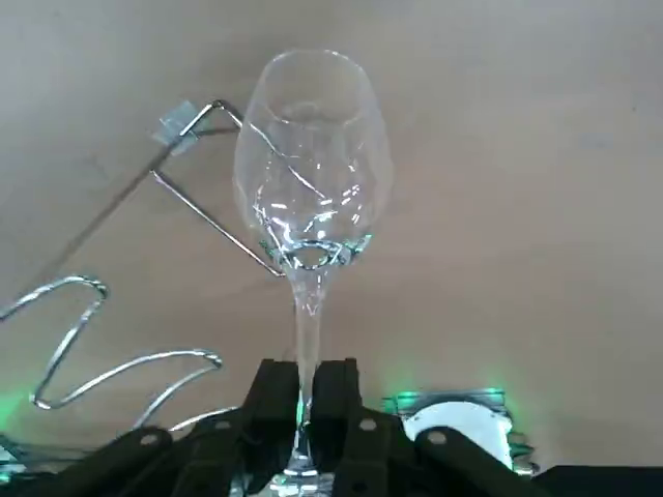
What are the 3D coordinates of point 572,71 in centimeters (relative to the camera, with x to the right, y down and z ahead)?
(20.2, -15.4, 33.8)

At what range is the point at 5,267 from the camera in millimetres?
538

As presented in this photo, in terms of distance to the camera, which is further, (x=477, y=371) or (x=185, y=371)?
(x=185, y=371)

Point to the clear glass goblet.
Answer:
[310,197]

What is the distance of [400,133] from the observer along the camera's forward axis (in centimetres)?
38.3

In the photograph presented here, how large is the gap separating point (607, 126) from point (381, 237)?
241mm

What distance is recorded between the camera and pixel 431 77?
0.349 metres

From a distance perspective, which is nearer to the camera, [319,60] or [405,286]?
[319,60]

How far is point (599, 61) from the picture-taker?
0.331 metres

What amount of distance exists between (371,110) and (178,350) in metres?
0.485

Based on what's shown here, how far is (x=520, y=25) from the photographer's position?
319 mm

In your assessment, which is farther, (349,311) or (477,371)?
(477,371)

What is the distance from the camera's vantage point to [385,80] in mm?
353

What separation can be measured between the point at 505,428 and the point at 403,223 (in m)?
0.439

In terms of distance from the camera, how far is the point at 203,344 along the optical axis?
618 millimetres

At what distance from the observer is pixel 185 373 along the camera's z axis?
0.672 metres

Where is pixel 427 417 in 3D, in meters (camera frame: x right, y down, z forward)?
(0.153, 0.274, 0.661)

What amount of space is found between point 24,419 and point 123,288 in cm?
54.4
